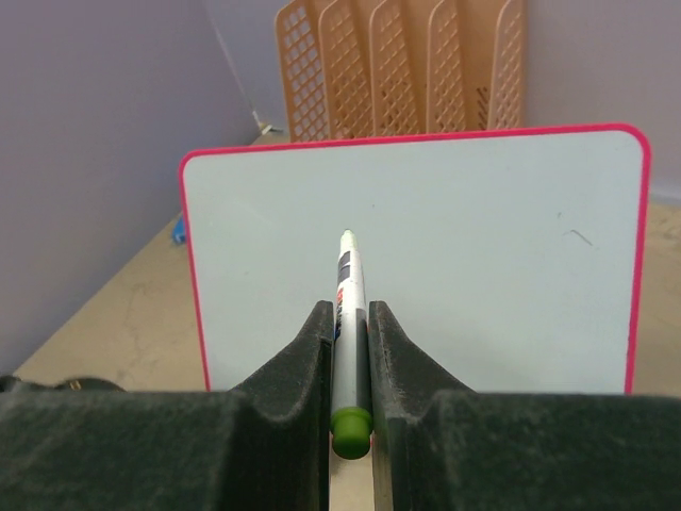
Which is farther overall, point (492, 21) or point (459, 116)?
point (459, 116)

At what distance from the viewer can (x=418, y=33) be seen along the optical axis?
0.630 metres

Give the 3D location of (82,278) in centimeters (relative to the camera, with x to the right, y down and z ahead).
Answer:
(-43.2, 3.9, 78.5)

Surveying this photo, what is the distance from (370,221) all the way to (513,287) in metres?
0.134

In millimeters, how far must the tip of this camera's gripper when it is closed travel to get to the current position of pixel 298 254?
289

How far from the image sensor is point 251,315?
0.462 metres

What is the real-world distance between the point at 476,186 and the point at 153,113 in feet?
2.143

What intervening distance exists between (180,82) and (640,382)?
2.759ft

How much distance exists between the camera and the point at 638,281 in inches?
13.77

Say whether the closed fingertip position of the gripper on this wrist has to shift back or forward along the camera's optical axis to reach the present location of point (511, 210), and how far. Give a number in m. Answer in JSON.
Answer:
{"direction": "forward", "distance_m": 0.222}

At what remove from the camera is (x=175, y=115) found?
2.810ft

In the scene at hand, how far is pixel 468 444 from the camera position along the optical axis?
0.034 meters

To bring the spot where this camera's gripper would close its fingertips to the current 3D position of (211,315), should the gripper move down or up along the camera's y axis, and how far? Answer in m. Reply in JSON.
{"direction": "down", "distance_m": 0.044}

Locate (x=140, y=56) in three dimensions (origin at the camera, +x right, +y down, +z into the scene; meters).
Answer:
(-0.331, -0.330, 0.781)

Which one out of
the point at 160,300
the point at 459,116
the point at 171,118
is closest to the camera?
the point at 459,116

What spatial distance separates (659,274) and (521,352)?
26.8 cm

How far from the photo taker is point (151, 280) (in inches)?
30.13

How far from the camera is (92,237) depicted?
78.3 centimetres

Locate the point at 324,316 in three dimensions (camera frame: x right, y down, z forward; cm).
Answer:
(-0.4, 1.7, 12.7)

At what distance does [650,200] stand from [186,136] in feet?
2.555

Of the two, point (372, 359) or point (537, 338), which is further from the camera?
point (537, 338)

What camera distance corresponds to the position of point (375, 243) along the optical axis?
411 millimetres

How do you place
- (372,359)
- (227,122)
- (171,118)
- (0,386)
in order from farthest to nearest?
(227,122)
(171,118)
(0,386)
(372,359)

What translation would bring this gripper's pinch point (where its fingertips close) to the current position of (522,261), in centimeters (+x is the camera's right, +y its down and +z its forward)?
(14.7, -1.3, 22.8)

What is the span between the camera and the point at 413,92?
2.271 ft

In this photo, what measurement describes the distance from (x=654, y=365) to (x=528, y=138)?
29.2 centimetres

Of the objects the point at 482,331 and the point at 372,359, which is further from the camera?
the point at 482,331
